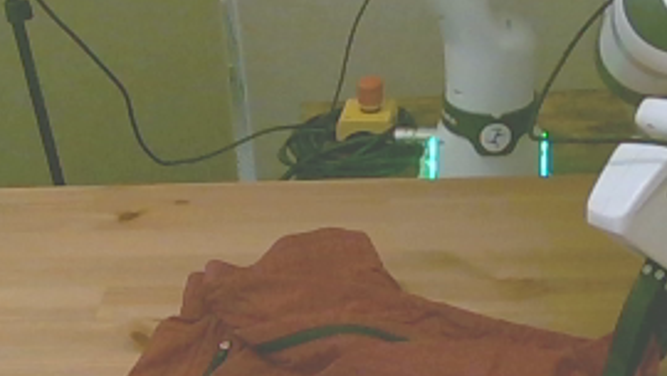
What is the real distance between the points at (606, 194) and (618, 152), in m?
0.034
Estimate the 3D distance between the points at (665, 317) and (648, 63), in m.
0.186
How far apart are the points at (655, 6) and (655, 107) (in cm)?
7.0
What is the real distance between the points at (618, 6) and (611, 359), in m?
0.254
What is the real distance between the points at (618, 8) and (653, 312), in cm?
21.9
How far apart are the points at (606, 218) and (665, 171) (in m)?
0.048
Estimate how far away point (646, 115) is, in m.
0.661
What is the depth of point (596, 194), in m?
0.649
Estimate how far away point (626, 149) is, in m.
0.650
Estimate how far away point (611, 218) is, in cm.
63.5
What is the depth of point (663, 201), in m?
0.640
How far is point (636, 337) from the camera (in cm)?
67.9
